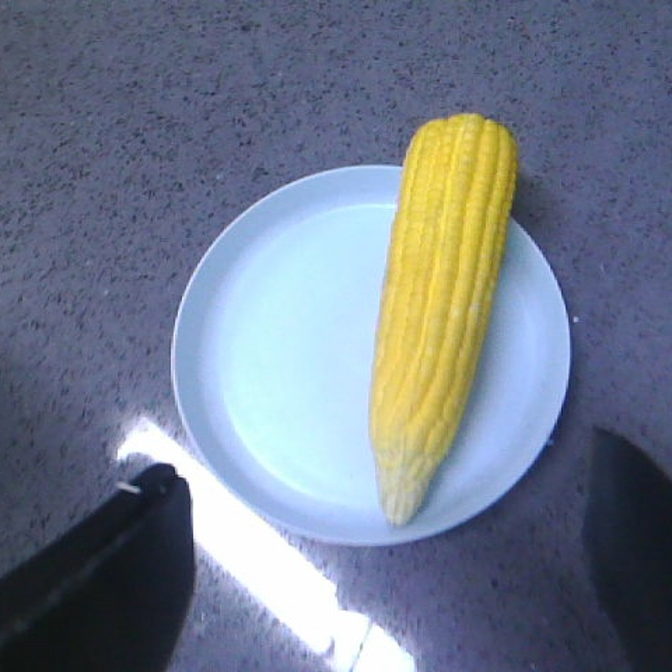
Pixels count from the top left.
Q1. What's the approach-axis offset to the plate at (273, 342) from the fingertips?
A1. The plate at (273, 342) lies ahead of the gripper tips, along the gripper axis, by 21.6 cm.

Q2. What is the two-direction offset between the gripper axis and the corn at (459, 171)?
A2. To line the gripper up with the corn at (459, 171) in its own frame, it should move 2.9 cm right and 2.7 cm up.

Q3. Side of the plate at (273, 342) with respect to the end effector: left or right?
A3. Relative to the gripper, the plate at (273, 342) is on the left.

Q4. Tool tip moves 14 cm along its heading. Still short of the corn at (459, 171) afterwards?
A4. yes

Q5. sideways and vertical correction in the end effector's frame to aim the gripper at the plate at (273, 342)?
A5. The sideways and vertical offset from the gripper's axis to the plate at (273, 342) is 5.7 cm left and 5.9 cm down.

